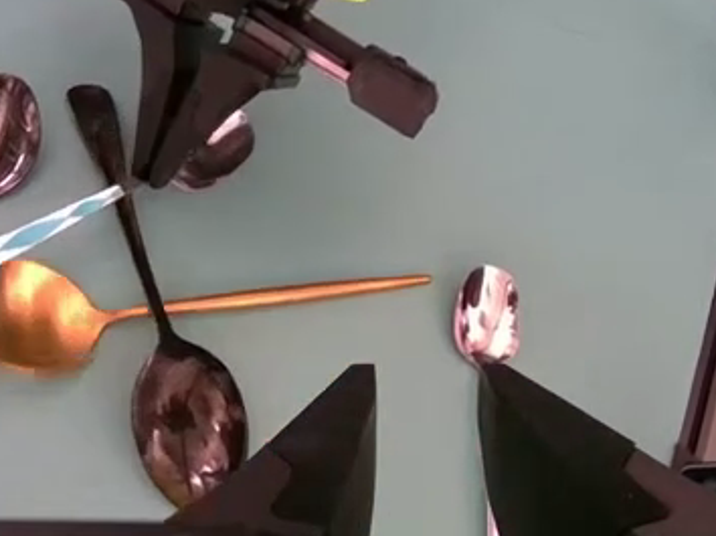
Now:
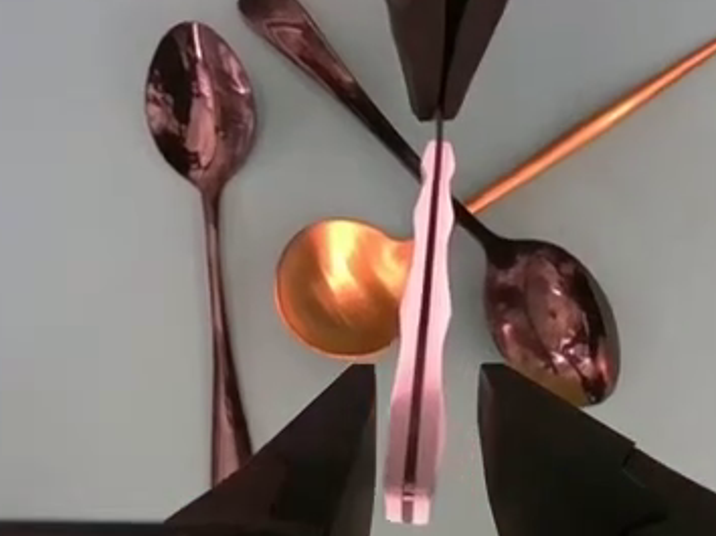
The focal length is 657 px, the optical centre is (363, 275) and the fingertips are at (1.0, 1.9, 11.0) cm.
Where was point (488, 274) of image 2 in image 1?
[153, 360]
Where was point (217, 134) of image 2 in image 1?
out of view
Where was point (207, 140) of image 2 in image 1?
out of view
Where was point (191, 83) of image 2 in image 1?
out of view
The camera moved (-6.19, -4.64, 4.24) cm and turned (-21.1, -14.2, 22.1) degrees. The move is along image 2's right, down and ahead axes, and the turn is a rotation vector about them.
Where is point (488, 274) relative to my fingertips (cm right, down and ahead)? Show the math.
Same point in image 1: (153, 360)
Lens distortion: small
With the camera's turn undone = (153, 360) rotated by (21.1, 14.2, -22.1) degrees = (319, 161)
Parallax in x = 319 - 488 = -169 px
Pixels from centre = 319 - 363 = -44 px
Depth = (focal length * move right - pixels from centre * move ahead) / parallax = (657 * (-6.19) - (-44) * 4.24) / (-169) = (-4066.83 - (-186.56)) / (-169) = -3880.27 / (-169) = 23.0 cm
Right of the camera = (x - centre x) * depth / focal length = (488 - 363) * 23.0 / 657 = 4.4 cm
Down from the camera = (y - centre y) * depth / focal length = (274 - 275) * 23.0 / 657 = 0.0 cm
Offset = (right, down, depth) - fingertips = (4.4, 0.0, 23.0) - (1.0, 1.9, 11.0) = (3.4, -1.9, 12.0) cm
Between the fingers? no
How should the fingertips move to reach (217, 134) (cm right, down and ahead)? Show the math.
Same point in image 1: out of view, so can't triangulate
Estimated depth: about 22.6 cm
Right of the camera = (x - centre x) * depth / focal length = (217 - 363) * 22.6 / 657 = -5.0 cm
Down from the camera = (y - centre y) * depth / focal length = (134 - 275) * 22.6 / 657 = -4.9 cm
Offset = (right, down, depth) - fingertips = (-5.0, -4.9, 22.6) - (1.0, 1.9, 11.0) = (-6.0, -6.8, 11.6) cm
Between the fingers? no
